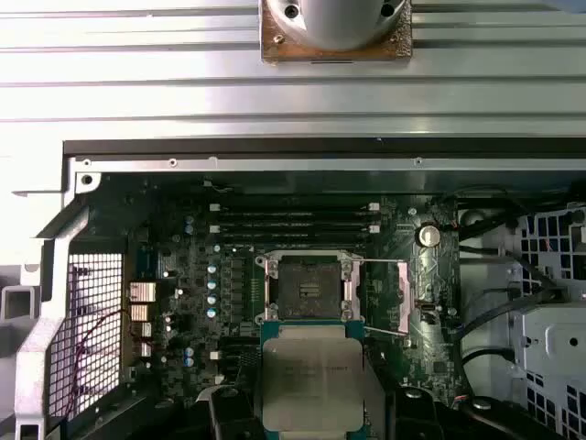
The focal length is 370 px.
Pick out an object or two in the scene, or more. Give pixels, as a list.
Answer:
- cpu cover [405, 298]

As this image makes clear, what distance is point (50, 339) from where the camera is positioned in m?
0.205

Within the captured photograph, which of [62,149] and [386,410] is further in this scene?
[62,149]

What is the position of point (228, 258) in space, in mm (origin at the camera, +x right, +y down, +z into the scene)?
(-60, 33, 348)

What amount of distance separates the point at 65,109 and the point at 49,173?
224 millimetres

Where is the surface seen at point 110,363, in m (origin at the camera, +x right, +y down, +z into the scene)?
(-0.146, 0.113, 0.292)

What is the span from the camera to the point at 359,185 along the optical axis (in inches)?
12.26

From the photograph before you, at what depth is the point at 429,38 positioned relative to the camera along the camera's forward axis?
0.384m

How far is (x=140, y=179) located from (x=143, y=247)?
94 mm

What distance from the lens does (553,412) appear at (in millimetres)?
304

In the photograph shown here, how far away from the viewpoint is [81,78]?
1.262ft

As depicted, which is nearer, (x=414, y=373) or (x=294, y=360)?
(x=294, y=360)

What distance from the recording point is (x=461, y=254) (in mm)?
359

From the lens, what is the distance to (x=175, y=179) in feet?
0.943

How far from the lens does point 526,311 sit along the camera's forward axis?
10.40 inches

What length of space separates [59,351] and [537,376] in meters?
0.388

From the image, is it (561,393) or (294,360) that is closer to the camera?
(294,360)

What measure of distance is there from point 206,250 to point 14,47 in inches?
12.00
